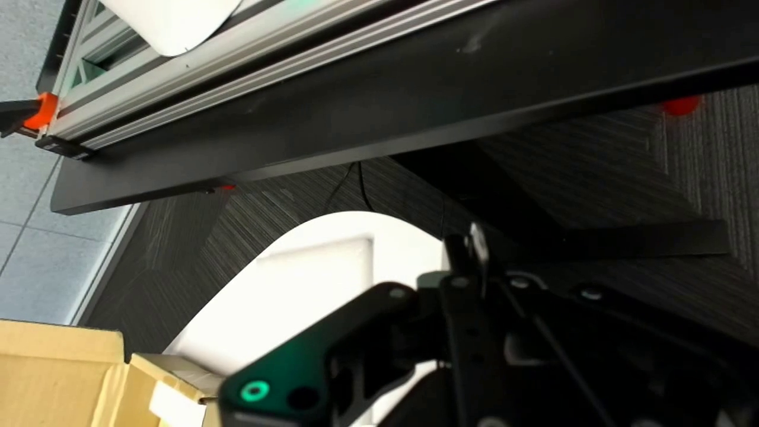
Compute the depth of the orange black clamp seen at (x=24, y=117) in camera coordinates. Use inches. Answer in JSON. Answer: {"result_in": 15.6}
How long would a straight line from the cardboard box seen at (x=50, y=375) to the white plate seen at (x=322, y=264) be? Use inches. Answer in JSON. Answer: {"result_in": 9.2}
